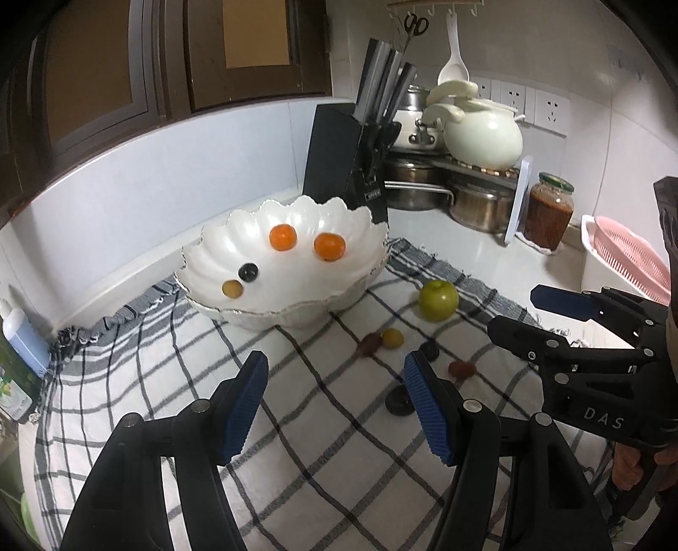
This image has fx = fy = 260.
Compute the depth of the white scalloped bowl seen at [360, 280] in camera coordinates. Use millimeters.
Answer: 244 mm
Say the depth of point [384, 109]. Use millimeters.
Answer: 323 mm
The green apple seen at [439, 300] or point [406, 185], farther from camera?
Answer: point [406, 185]
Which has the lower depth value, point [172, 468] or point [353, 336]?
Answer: point [172, 468]
